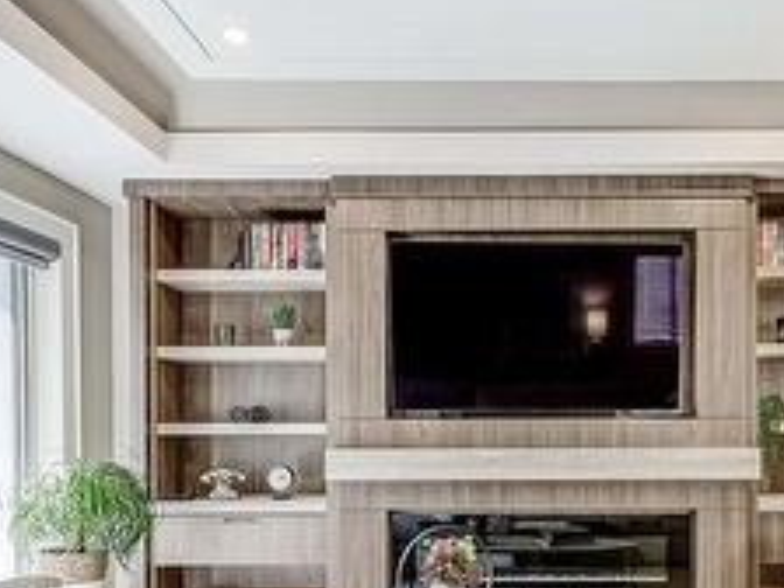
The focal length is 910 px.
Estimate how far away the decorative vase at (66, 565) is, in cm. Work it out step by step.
Edges: (36, 565), (108, 565)
Physical size ≈ 28.7 cm
Apparent size = 108 - 36 = 72 px
Distance = focal length * physical size / apparent size = 910 * 28.7 / 72 = 362.7 cm
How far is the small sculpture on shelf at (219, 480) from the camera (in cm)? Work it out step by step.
Edges: (197, 482), (247, 482)
Physical size ≈ 24.7 cm
Apparent size = 247 - 197 = 50 px
Distance = focal length * physical size / apparent size = 910 * 24.7 / 50 = 449.5 cm
